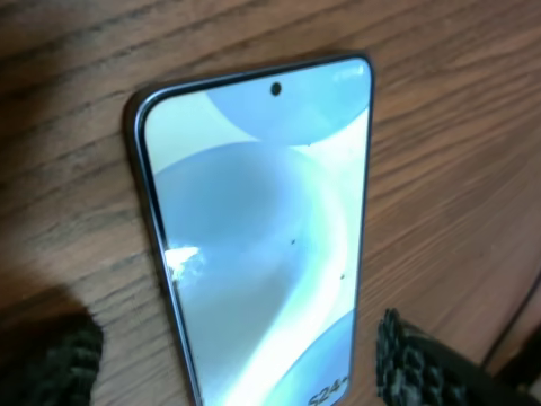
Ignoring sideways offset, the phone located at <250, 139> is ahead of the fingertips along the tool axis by 2.3cm.
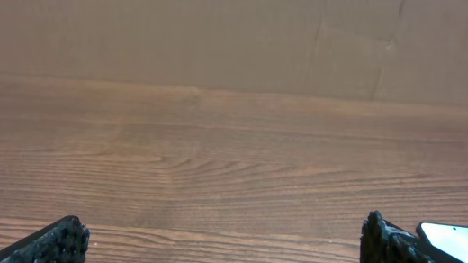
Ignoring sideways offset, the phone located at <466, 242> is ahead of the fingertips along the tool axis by 14.5cm.
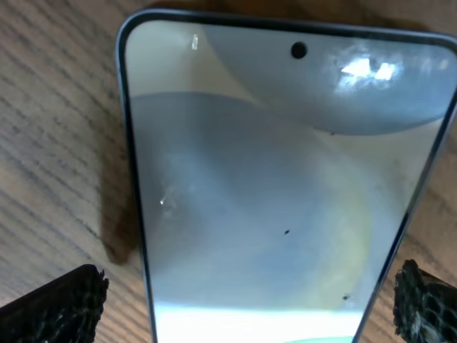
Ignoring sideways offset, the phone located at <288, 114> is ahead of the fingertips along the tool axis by 0.6cm.
